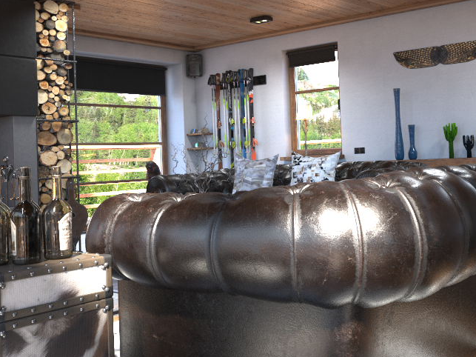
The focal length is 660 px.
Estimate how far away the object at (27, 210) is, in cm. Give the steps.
Edges: (24, 167), (26, 264)
Actual size ≈ 29.2 cm
Apparent size = √((26 - 24)² + (264 - 167)²) = 97 px
Depth = focal length × actual size / apparent size = 660 × 29.2 / 97 = 198.7 cm
